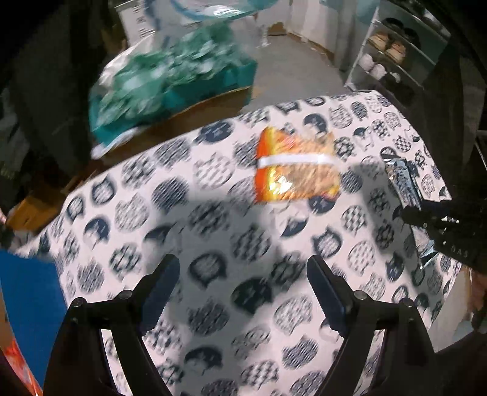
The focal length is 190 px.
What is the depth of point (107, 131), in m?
0.239
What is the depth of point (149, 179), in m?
0.187
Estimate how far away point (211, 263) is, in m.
0.177
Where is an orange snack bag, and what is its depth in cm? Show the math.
Location: (297, 166)
Endpoints: (295, 133), (297, 200)
Apparent size = sqrt((297 - 295)^2 + (200 - 133)^2) = 67 px
Physical size: about 6.9 cm
Distance = focal length * physical size / apparent size = 190 * 6.9 / 67 = 19.6 cm
